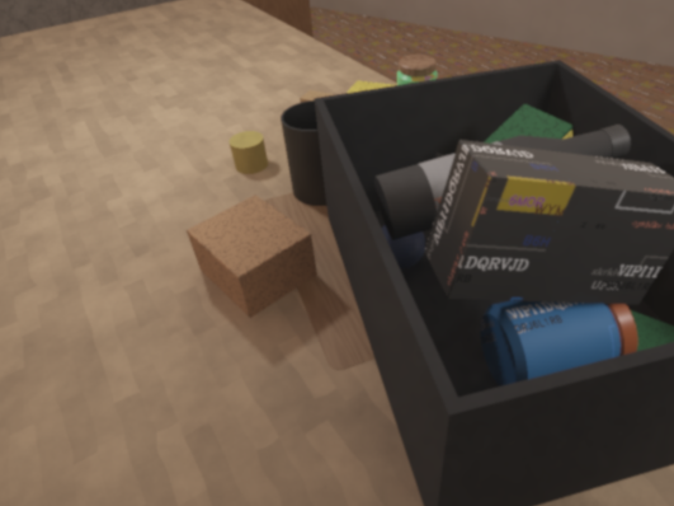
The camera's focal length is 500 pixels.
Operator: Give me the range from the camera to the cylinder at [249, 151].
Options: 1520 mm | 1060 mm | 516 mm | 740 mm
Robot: 740 mm
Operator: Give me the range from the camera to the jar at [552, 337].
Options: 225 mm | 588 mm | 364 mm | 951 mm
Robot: 364 mm
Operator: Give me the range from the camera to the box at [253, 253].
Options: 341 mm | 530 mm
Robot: 530 mm
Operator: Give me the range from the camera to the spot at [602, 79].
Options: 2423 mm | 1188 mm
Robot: 2423 mm
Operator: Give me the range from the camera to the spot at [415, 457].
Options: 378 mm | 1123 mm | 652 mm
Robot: 378 mm
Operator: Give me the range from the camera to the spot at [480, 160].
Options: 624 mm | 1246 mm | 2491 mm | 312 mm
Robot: 312 mm
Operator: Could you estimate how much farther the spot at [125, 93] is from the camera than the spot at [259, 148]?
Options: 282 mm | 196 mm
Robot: 282 mm
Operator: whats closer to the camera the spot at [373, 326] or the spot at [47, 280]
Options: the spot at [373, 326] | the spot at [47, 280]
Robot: the spot at [373, 326]
